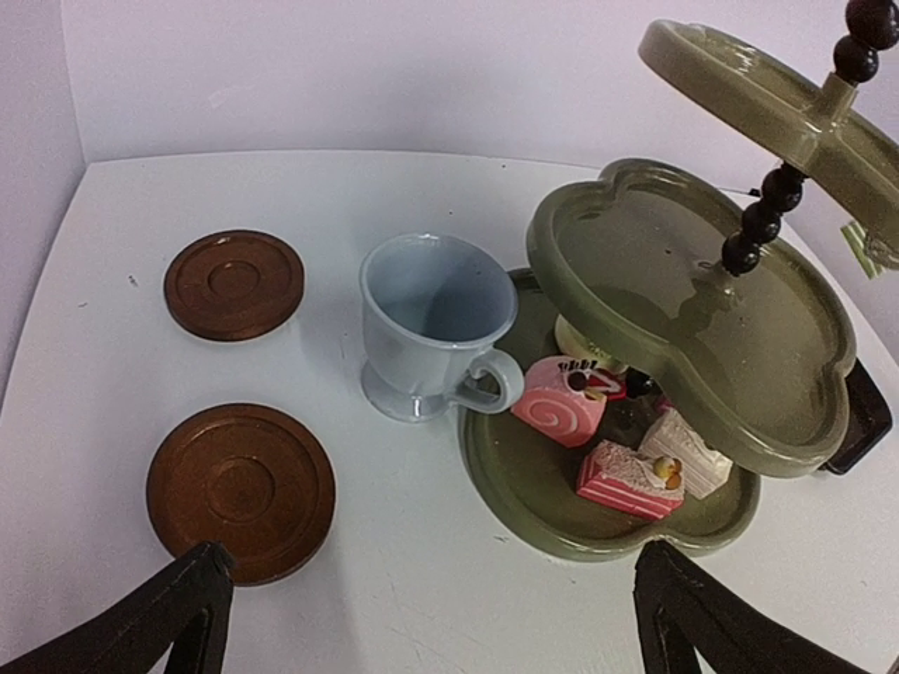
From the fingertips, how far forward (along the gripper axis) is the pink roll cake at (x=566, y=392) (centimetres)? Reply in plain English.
Along where the gripper points, the separation between its tips and the pink roll cake at (x=566, y=392) is 18.1 cm.
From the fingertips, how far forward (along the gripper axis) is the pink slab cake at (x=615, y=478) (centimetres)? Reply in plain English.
Along where the gripper points, the separation between its tips and the pink slab cake at (x=615, y=478) is 14.2 cm.
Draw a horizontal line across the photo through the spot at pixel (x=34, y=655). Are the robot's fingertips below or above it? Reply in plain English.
The robot's fingertips appear above the spot at pixel (x=34, y=655) in the photo.
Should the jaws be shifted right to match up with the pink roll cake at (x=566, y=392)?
Yes.
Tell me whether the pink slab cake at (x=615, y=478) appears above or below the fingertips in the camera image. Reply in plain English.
The pink slab cake at (x=615, y=478) appears above the fingertips in the camera image.
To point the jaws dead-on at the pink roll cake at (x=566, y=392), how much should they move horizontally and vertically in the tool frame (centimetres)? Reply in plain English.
The sideways and vertical offset from the gripper's axis to the pink roll cake at (x=566, y=392) is 8.1 cm right and 7.1 cm down.
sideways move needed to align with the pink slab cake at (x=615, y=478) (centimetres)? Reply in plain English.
The lateral move that lines the hand up with the pink slab cake at (x=615, y=478) is 11.0 cm right.
